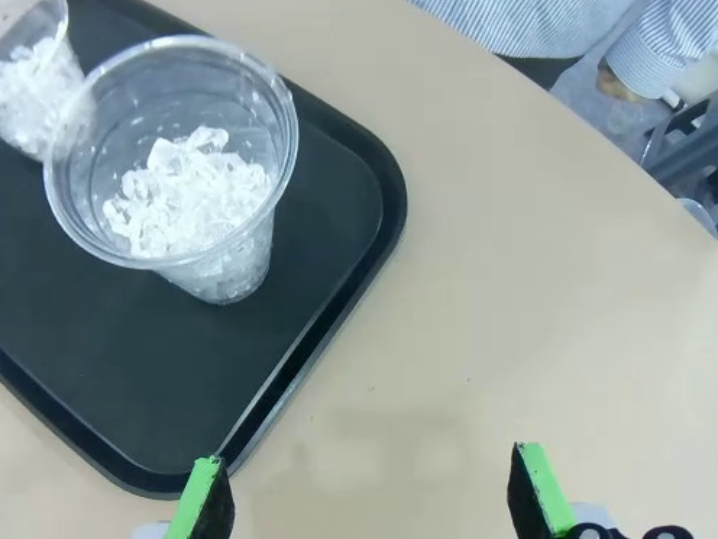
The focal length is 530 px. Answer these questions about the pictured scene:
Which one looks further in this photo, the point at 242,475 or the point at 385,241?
the point at 385,241

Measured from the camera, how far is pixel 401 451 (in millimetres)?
290

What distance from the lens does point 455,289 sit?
12.35 inches

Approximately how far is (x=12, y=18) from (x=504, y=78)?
0.32 m

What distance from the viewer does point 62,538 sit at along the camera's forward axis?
0.27 metres

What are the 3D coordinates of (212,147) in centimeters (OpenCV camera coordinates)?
(-5.8, -5.0, 20.3)

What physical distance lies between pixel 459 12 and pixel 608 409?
387 millimetres

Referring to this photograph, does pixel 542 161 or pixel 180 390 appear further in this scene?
pixel 542 161

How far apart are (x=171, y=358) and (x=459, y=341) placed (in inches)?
6.76

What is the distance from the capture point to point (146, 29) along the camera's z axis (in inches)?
13.86

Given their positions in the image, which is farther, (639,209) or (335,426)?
(639,209)

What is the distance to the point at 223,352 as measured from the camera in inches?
11.79

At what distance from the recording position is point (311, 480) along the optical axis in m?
0.28

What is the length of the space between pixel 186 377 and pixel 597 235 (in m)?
0.28

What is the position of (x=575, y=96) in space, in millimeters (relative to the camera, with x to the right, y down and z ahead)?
(534, -428, 1182)

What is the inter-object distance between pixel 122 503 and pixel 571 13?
21.75 inches

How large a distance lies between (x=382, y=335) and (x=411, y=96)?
6.35 inches

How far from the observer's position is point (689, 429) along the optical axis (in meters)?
0.30

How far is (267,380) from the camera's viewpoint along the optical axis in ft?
0.97

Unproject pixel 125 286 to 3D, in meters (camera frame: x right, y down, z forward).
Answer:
(-0.145, 0.009, 0.307)

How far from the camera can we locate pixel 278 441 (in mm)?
289
